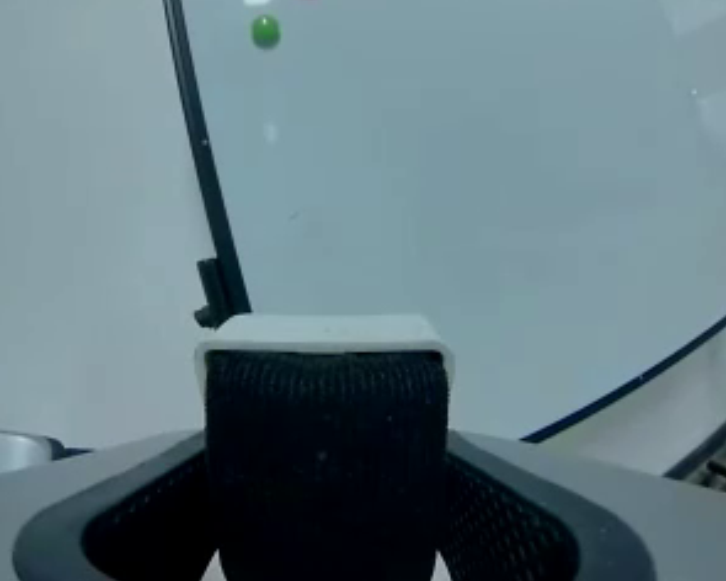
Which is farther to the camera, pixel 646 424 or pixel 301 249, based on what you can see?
pixel 646 424

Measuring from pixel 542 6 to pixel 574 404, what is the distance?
529 millimetres

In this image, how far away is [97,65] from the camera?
300 millimetres

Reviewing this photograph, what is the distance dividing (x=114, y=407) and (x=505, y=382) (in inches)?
17.44

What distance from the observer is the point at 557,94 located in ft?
1.318

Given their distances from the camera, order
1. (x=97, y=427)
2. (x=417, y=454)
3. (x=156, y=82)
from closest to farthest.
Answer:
1. (x=417, y=454)
2. (x=156, y=82)
3. (x=97, y=427)

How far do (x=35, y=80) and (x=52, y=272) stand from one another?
22.2 cm

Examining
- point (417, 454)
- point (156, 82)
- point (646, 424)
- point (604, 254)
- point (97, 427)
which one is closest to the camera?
point (417, 454)

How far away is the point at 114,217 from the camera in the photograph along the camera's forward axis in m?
0.329

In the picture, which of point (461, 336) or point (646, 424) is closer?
point (461, 336)

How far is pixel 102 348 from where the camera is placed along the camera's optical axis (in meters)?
0.344

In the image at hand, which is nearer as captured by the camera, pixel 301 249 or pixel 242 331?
pixel 242 331

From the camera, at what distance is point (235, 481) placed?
0.265 ft

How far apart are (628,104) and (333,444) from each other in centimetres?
59.3

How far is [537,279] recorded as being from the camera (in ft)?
1.384

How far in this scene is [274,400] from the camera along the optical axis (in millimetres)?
81

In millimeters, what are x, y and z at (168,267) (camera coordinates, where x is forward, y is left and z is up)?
(346, 196, 21)

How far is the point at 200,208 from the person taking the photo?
1.131ft

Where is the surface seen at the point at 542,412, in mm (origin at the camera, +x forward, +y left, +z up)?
(445, -227, -157)

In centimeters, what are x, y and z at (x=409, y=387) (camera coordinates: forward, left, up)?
(8.5, -1.1, -2.2)

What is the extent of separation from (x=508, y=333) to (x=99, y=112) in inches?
20.32

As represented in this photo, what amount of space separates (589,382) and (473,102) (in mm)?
387

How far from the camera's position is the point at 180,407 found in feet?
1.202
